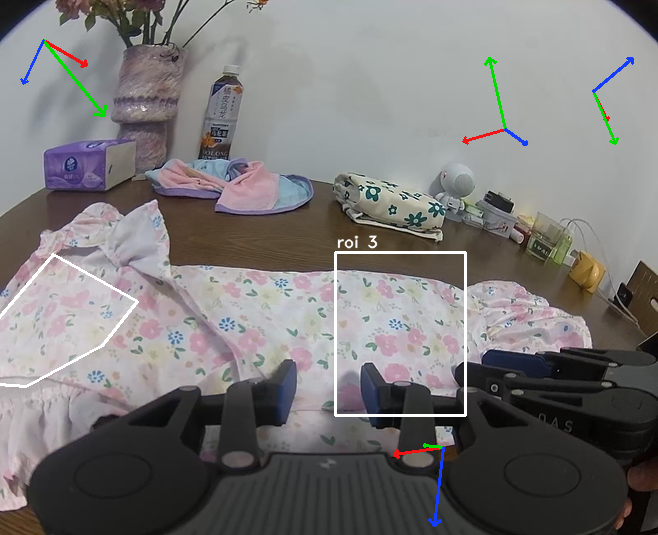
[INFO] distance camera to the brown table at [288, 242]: 32.3 centimeters
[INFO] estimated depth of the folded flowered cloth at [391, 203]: 42.6 centimeters
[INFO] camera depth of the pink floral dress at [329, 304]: 21.7 centimeters
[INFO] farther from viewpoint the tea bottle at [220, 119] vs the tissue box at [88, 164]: the tea bottle
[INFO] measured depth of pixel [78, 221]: 20.8 centimeters
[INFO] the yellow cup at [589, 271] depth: 54.9 centimeters
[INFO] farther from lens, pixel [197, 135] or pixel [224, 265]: pixel [197, 135]
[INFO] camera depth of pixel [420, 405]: 8.6 centimeters
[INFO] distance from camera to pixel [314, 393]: 15.9 centimeters
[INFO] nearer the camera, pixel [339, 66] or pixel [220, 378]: pixel [220, 378]
